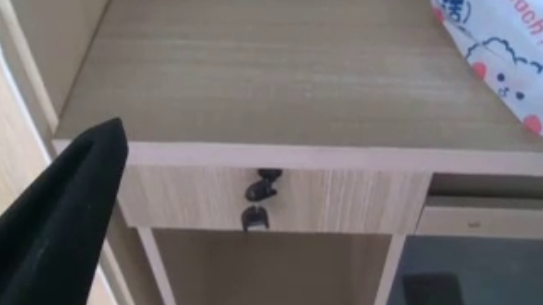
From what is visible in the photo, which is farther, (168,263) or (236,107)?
(168,263)

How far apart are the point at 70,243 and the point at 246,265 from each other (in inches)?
36.13

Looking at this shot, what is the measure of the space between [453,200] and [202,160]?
0.786 ft

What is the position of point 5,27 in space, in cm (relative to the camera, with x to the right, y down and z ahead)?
(-18.2, -8.5, 39.0)

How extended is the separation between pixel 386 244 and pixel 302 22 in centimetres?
26.1

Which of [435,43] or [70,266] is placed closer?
[70,266]

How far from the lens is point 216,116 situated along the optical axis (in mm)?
467

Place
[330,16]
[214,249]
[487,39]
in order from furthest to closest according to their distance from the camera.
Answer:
[214,249] → [330,16] → [487,39]

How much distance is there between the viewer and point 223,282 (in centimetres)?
97.6

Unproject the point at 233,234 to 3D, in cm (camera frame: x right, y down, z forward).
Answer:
(-7.0, 15.4, 103.3)

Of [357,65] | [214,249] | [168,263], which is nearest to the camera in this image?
[357,65]

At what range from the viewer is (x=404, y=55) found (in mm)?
518

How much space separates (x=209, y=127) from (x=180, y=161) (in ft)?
0.119

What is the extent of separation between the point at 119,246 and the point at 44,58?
0.246 meters

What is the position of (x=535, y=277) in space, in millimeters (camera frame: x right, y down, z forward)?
(529, 252, 1104)

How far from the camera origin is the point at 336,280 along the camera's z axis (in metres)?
0.980

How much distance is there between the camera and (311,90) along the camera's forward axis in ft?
1.598

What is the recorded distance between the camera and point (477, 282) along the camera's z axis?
43.37 inches

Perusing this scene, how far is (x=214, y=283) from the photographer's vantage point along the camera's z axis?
97.1cm

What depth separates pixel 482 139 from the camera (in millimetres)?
449

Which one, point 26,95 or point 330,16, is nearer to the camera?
point 26,95

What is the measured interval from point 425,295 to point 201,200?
715 millimetres

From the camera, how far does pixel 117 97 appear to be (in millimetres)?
482
